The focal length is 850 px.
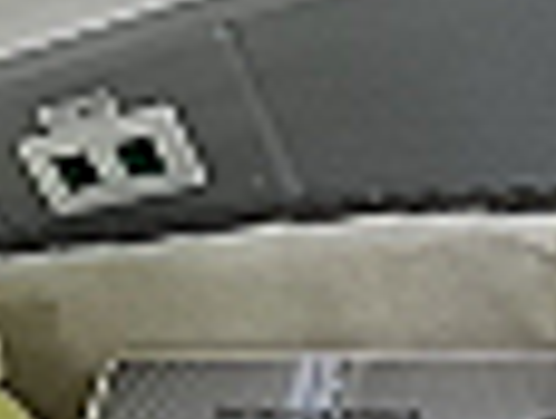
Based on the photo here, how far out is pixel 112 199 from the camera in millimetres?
320

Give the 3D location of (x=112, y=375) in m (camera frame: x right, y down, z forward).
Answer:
(-0.056, 0.056, 0.290)

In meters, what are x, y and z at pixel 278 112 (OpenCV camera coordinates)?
(0.000, -0.032, 0.280)

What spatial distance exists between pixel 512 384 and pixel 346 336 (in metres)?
0.056

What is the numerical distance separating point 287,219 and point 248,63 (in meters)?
0.055

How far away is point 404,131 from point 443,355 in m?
0.078

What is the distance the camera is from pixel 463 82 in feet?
0.842

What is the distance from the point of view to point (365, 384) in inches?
9.25

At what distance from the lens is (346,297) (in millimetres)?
246

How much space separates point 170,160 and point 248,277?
0.062 m

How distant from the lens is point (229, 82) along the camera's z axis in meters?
0.278

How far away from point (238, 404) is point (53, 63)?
0.139 meters

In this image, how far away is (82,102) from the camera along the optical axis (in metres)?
0.299

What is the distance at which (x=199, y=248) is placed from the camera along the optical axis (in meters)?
0.269

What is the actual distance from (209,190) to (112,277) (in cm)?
4.6

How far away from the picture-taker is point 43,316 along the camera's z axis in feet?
1.042

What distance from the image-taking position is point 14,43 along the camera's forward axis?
35.2 cm

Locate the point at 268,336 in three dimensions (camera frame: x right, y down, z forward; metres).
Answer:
(-0.003, 0.040, 0.268)
